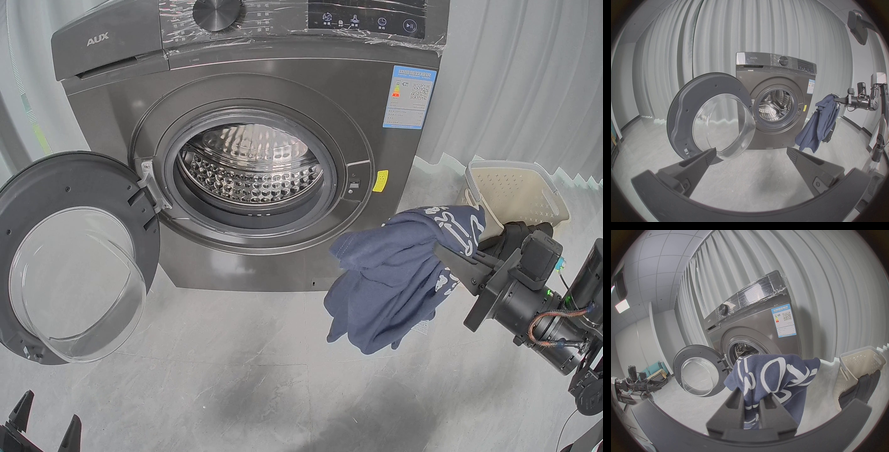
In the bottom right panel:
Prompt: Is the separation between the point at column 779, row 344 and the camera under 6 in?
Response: No.

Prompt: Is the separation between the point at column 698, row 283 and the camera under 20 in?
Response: No.

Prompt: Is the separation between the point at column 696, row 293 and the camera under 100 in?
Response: Yes.

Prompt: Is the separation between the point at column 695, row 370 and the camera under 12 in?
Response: No.

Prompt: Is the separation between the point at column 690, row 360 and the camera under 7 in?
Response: No.

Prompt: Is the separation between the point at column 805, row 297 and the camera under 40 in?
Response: Yes.

